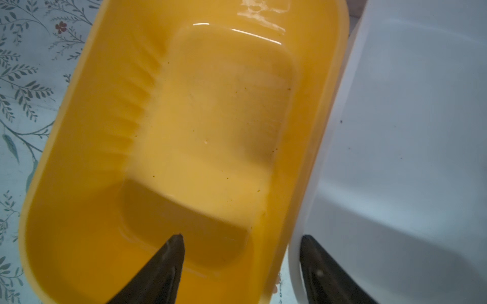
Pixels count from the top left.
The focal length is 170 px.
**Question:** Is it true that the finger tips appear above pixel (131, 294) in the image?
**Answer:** yes

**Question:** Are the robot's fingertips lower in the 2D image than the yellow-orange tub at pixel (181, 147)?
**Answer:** yes

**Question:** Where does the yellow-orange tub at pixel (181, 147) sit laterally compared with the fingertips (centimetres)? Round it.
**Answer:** left by 6

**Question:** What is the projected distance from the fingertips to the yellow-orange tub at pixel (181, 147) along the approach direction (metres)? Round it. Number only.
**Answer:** 0.09

